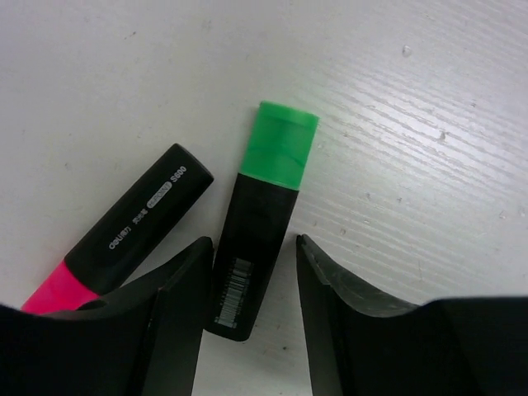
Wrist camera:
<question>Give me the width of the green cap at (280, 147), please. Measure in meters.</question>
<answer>0.025 meters</answer>
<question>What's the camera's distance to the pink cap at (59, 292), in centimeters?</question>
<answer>14.1 centimeters</answer>
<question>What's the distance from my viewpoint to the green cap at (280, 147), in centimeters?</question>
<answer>13.5 centimeters</answer>
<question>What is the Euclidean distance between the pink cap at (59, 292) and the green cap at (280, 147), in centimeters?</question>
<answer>11.5 centimeters</answer>
